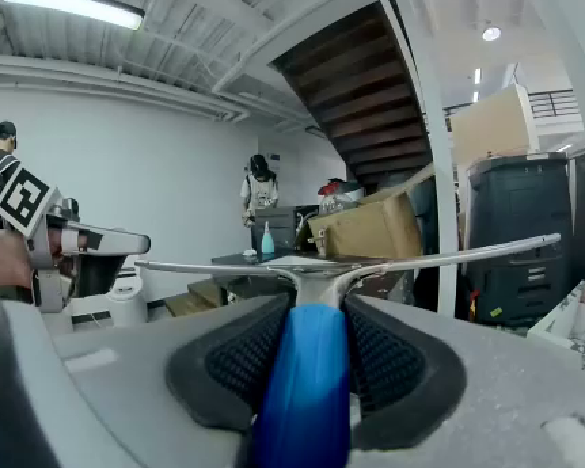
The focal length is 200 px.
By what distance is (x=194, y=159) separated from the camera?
8.270 feet

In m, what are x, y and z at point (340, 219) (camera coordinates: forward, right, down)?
(1.086, 0.256, -0.078)

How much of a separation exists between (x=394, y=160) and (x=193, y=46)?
279.6cm

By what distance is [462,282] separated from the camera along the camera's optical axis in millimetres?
1079

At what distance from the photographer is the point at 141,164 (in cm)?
210.0

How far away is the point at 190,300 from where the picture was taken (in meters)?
2.310

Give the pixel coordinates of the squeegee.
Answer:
(304, 400)

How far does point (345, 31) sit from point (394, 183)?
4.841ft

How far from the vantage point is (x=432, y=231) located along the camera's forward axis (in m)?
1.713

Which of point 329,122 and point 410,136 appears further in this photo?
point 329,122

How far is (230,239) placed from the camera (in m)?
2.958

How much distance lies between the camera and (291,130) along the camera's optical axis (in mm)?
3376

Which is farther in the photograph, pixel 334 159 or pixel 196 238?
pixel 334 159

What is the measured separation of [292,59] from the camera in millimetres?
1628

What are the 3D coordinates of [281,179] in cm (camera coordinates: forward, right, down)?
(354.0, -20.4, -95.2)

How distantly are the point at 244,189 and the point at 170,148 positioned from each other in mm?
1135

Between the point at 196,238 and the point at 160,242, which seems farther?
the point at 196,238

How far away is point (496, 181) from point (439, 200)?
0.320 metres
